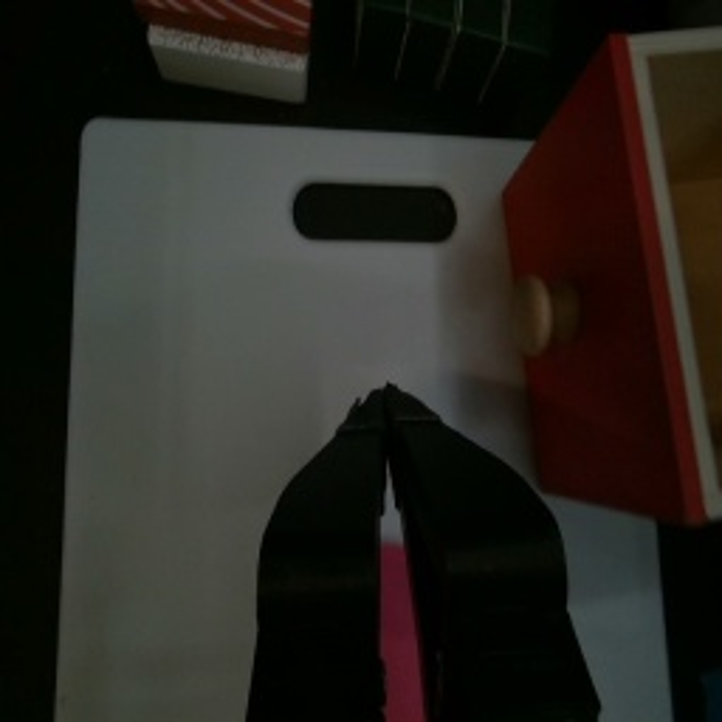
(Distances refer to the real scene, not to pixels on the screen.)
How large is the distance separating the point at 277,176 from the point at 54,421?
129mm

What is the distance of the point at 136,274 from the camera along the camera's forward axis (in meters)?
0.20

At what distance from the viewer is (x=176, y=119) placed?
8.31 inches

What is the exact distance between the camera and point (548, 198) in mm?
185

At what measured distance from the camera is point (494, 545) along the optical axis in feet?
0.24

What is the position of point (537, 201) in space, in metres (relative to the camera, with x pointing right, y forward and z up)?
(0.079, 0.194, 0.053)

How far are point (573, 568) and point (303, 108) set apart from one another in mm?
213

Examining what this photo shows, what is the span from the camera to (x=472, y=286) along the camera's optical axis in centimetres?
21.6

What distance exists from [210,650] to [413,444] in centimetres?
13.4

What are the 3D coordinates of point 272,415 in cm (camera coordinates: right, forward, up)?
(-3.8, 19.7, -1.8)

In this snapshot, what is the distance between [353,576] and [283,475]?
0.13m

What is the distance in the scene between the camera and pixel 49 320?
0.20 metres

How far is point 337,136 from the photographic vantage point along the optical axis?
0.707ft

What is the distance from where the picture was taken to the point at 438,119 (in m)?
0.23
